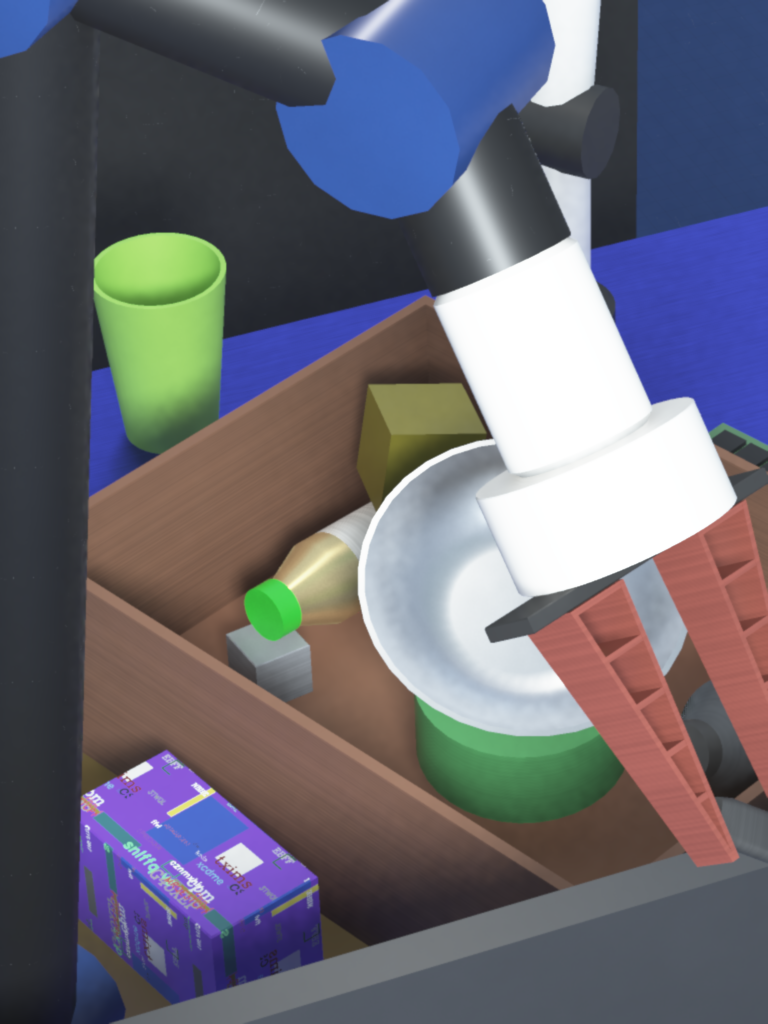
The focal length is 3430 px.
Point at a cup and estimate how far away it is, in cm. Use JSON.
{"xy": [163, 334], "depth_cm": 193.9}
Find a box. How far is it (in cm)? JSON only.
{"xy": [191, 885], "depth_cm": 160.4}
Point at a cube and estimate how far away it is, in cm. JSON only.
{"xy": [411, 431], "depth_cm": 179.4}
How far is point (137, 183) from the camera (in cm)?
233.5
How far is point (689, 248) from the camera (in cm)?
215.3
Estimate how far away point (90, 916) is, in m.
1.68
